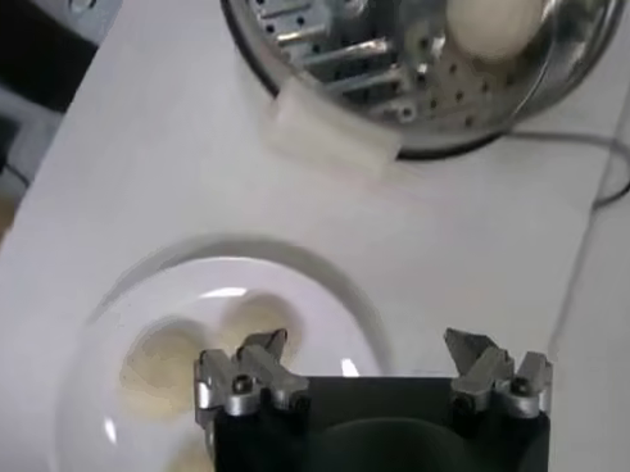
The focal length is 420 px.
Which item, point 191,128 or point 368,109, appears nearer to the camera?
point 368,109

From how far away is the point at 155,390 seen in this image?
1.277 feet

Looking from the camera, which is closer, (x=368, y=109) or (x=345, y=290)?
(x=368, y=109)

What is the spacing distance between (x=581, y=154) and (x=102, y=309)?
22.71 inches

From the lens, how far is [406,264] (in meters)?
0.469

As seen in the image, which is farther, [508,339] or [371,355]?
[508,339]

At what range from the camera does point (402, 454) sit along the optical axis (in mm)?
118

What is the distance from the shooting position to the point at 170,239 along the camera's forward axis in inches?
17.55

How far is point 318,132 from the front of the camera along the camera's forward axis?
0.868ft

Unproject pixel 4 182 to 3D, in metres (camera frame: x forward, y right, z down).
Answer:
(0.911, -0.638, -0.109)

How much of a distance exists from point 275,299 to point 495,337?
260 millimetres

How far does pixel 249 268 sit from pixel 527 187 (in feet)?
1.118

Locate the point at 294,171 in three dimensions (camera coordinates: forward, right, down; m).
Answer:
(0.462, -0.022, -0.071)

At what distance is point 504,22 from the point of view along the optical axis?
0.299 meters

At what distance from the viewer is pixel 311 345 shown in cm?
44.4

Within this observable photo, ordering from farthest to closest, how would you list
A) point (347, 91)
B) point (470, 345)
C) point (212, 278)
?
point (212, 278) → point (347, 91) → point (470, 345)

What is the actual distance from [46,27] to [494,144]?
86.6 centimetres

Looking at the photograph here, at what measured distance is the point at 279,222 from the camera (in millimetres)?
458

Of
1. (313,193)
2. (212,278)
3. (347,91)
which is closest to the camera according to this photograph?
(347,91)

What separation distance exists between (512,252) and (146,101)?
441 mm

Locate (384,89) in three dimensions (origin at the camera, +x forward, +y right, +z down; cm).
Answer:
(32.6, 5.5, -11.5)

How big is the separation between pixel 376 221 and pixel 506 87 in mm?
194

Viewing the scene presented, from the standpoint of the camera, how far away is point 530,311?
18.90 inches
